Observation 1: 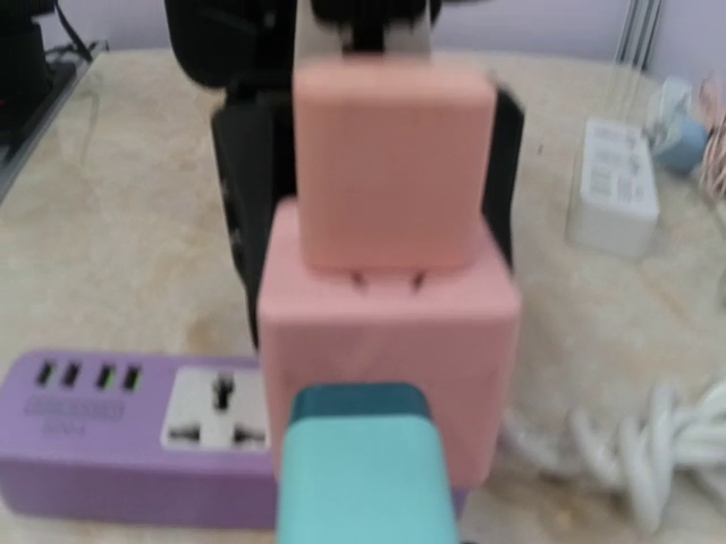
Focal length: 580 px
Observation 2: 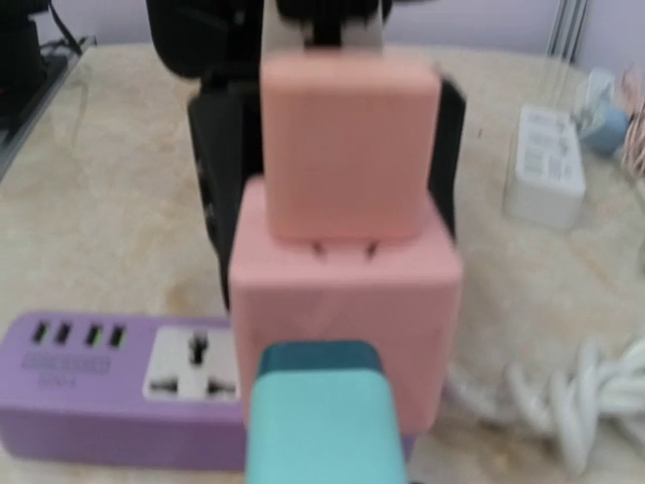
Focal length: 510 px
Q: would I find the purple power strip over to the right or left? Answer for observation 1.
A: Left
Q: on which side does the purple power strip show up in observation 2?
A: Left
